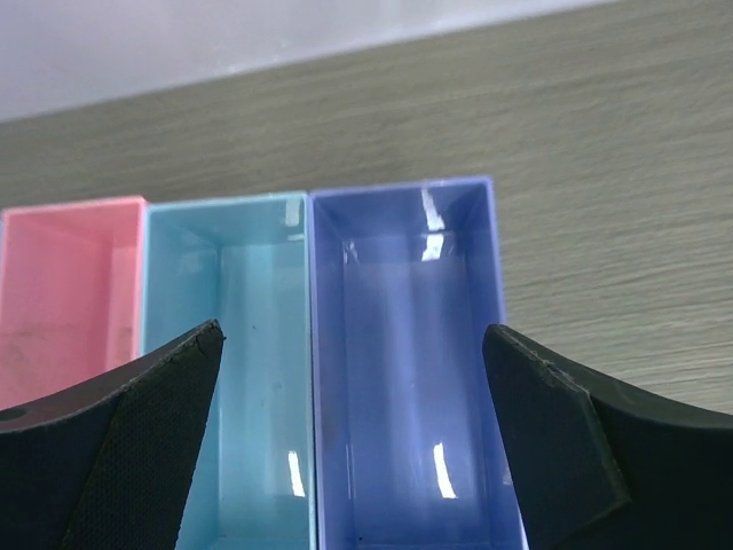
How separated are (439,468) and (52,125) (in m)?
0.333

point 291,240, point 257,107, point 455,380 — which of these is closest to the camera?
point 455,380

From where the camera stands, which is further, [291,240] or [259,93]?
[259,93]

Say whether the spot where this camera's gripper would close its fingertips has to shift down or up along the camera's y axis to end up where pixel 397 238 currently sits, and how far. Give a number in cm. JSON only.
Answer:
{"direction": "up", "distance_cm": 4.0}

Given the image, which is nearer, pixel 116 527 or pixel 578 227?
pixel 116 527

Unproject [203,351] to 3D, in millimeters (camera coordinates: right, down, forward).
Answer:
(-47, 21, 129)

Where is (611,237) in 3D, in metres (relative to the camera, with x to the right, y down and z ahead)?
(0.128, -0.021, 0.234)

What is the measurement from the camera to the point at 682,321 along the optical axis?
0.222 meters

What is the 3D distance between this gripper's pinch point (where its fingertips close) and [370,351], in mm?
97

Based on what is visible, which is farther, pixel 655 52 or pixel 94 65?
pixel 94 65

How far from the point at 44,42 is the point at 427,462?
0.315 metres

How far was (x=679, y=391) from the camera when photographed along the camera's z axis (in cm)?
21.7

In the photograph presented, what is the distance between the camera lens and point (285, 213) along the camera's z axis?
0.215 m

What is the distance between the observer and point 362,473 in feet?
0.767

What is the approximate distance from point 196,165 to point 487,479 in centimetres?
24.6

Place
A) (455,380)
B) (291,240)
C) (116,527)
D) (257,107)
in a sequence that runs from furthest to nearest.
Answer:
(257,107) > (291,240) > (455,380) > (116,527)

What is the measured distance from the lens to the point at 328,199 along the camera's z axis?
0.199 m

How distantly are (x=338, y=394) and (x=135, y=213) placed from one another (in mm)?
131

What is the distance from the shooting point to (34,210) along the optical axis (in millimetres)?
205

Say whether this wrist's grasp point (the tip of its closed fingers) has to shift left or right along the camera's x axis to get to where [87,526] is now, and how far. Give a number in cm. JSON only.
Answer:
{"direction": "left", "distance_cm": 4.3}

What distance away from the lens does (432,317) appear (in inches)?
9.51

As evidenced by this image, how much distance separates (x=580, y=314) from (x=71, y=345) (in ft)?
0.888

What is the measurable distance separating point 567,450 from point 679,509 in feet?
0.094

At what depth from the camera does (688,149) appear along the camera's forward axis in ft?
0.773

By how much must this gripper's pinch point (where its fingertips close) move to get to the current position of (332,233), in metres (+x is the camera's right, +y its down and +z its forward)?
(-0.014, -0.041, 0.082)

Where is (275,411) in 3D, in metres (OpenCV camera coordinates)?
(-0.050, 0.074, 0.246)

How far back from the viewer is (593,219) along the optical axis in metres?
0.237
